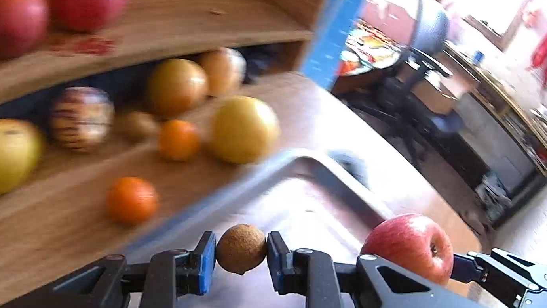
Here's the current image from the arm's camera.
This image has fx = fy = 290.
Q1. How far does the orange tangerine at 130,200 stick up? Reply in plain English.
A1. The orange tangerine at 130,200 rises 2.6 cm from the table.

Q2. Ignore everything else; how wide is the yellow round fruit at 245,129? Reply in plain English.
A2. The true width of the yellow round fruit at 245,129 is 5.8 cm.

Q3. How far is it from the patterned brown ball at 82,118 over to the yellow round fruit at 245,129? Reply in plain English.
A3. Measured in 3D, the distance from the patterned brown ball at 82,118 to the yellow round fruit at 245,129 is 13.0 cm.

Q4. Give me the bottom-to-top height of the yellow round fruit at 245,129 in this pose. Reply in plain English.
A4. As it sits, the yellow round fruit at 245,129 is 5.0 cm tall.

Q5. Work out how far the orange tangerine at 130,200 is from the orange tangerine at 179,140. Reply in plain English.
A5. Taking depth into account, the orange tangerine at 130,200 and the orange tangerine at 179,140 are 6.9 cm apart.

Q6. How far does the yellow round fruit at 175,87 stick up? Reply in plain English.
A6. In this pose, the height of the yellow round fruit at 175,87 is 5.0 cm.

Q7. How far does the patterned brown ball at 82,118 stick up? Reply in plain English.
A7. As it sits, the patterned brown ball at 82,118 is 5.0 cm tall.

